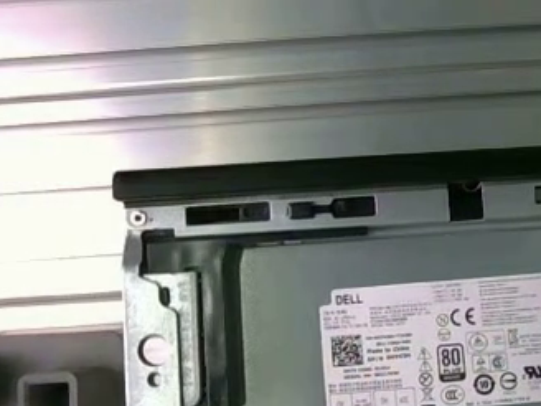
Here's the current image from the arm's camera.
The power supply near (408,352) lies at roughly 8.2 in from the camera.
The spot at (378,325) appears at a camera distance of 8.3 in.
Out of the spot at (487,312) and the spot at (421,9), closest to the camera is the spot at (487,312).
The 3D distance between the spot at (406,233) and the power supply near (408,352) comes to 1.5 in.
A straight line from the spot at (421,9) to the spot at (416,89) would be 1.9 in long.
Of the pair the spot at (406,233) and the spot at (416,89), the one farther out is the spot at (416,89).
From the lens, the spot at (104,238) is about 15.5 in away.
The 3D distance between the spot at (487,312) and the spot at (104,238) comes to 9.9 in.
